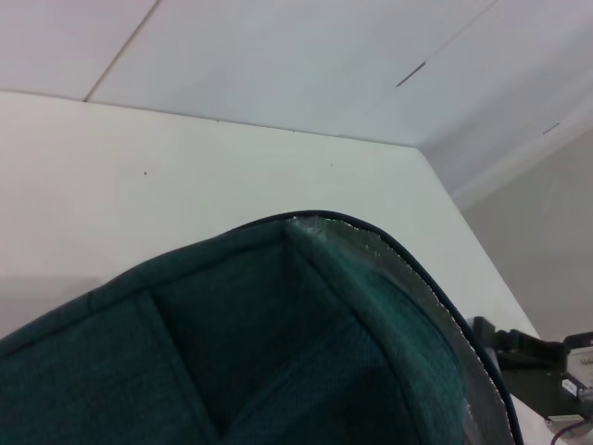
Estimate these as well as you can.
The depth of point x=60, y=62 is 15.6 in.
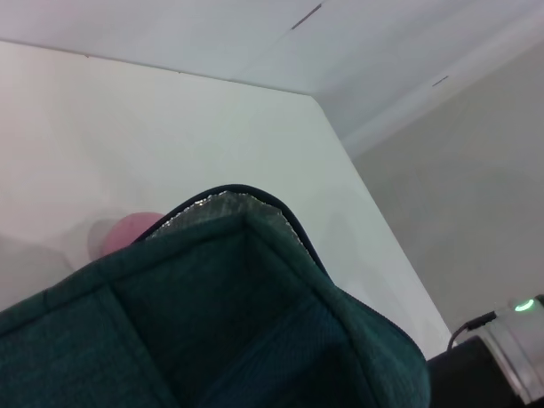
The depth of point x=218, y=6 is 19.3 in.
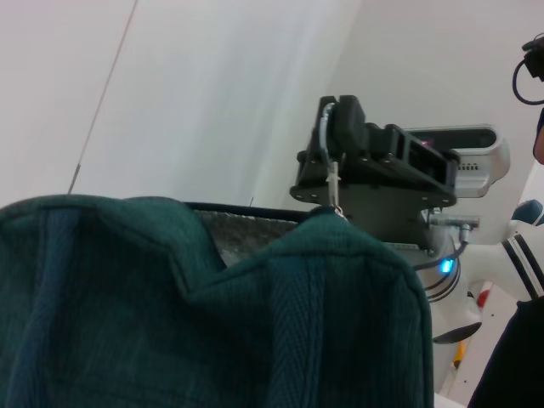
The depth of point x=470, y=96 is 51.2 in.
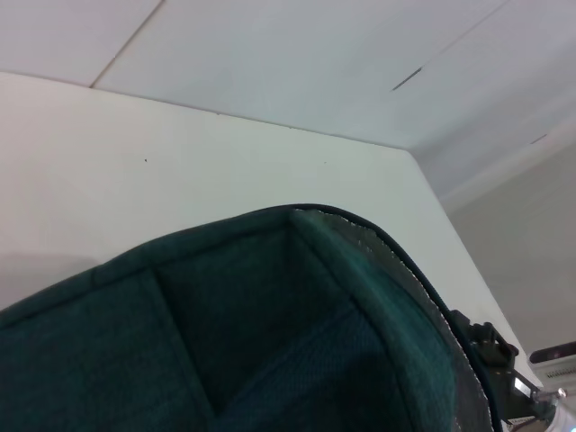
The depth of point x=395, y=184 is 33.5 in.
